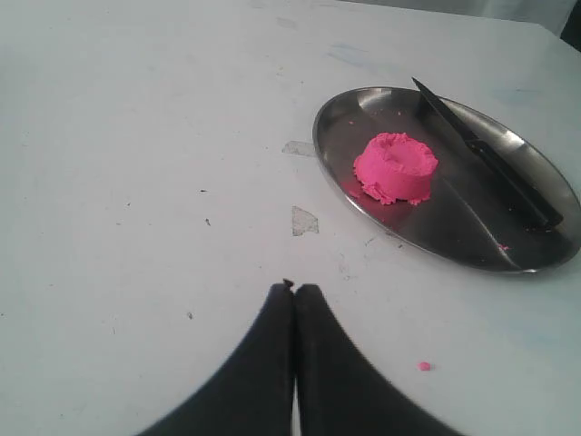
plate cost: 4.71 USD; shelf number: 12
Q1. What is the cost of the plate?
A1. The plate costs 4.71 USD.

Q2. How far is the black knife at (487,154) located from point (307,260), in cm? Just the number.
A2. 21.9

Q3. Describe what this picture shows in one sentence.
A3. A dark metal plate holding a bright pink, crumbly-looking lump and a black knife sits on a scuffed white table, with a dark pointed gripper part at the bottom edge.

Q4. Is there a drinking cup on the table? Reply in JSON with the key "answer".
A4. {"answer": "no"}

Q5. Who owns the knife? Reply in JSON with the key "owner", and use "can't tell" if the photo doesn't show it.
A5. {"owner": "can't tell"}

